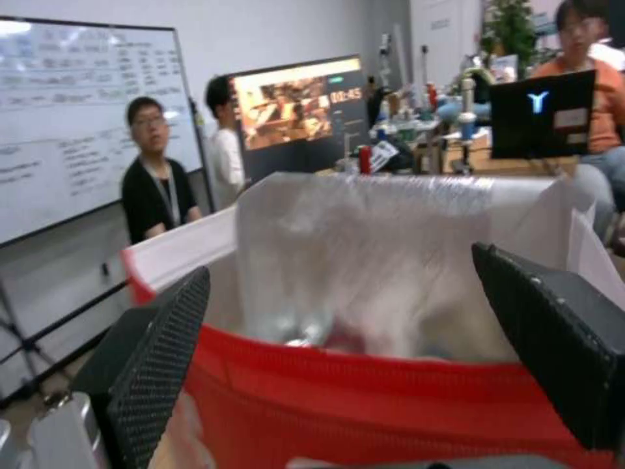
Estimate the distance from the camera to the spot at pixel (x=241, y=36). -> approximately 284 centimetres
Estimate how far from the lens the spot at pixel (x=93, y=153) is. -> approximately 199 centimetres
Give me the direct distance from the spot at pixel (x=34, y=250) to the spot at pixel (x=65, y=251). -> approximately 15 centimetres
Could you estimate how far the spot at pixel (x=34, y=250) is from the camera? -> approximately 191 centimetres
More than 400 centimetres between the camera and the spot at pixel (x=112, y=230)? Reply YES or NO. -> NO
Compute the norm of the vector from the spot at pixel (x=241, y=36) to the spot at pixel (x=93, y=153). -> approximately 148 centimetres
